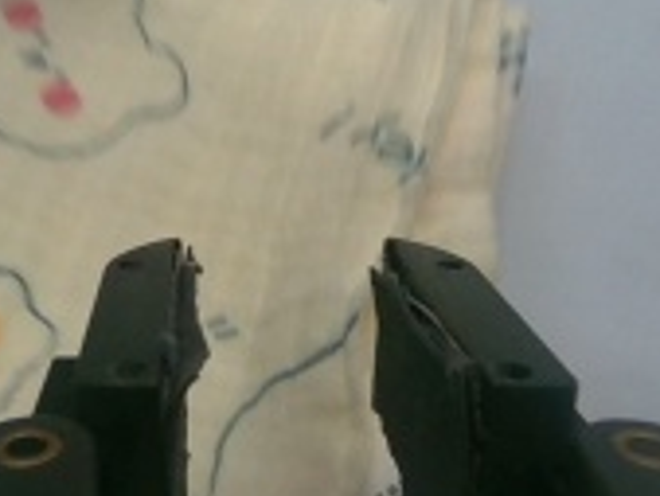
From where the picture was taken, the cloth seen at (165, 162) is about 19 centimetres away.
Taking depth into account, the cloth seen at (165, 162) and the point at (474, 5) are 8 centimetres apart.
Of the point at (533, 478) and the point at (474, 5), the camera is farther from the point at (474, 5).
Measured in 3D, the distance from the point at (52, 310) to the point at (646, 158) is 13 centimetres.
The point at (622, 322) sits 18 centimetres from the camera.
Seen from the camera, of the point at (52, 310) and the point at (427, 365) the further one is the point at (52, 310).
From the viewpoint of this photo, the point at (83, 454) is 7 centimetres away.
